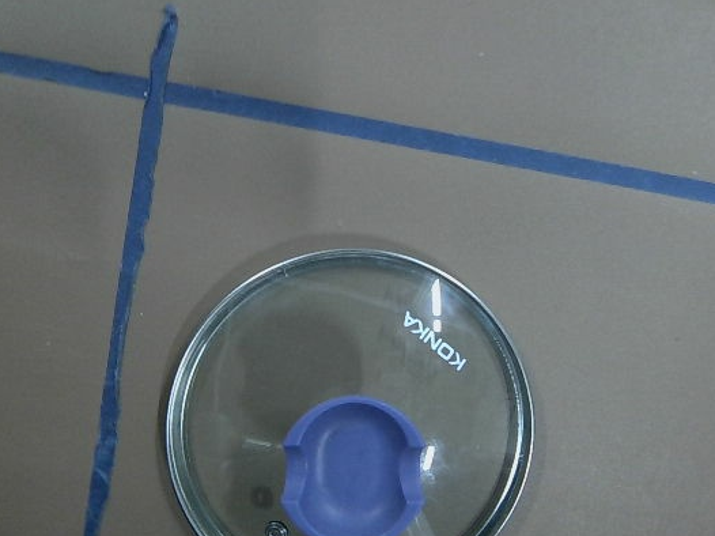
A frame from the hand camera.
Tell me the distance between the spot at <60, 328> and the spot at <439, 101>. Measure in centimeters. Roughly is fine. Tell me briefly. roughly 21cm
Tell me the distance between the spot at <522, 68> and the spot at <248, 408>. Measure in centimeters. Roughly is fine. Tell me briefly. roughly 21cm
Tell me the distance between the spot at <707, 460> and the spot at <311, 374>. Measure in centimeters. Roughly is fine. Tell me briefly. roughly 20cm
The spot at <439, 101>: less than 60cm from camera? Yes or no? Yes
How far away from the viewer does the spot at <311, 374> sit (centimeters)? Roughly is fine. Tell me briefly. 30cm or so.
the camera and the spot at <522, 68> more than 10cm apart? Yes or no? Yes
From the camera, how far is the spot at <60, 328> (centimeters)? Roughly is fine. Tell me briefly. The depth is 30cm.
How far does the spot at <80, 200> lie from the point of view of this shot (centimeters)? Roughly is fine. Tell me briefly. It's roughly 30cm from the lens.
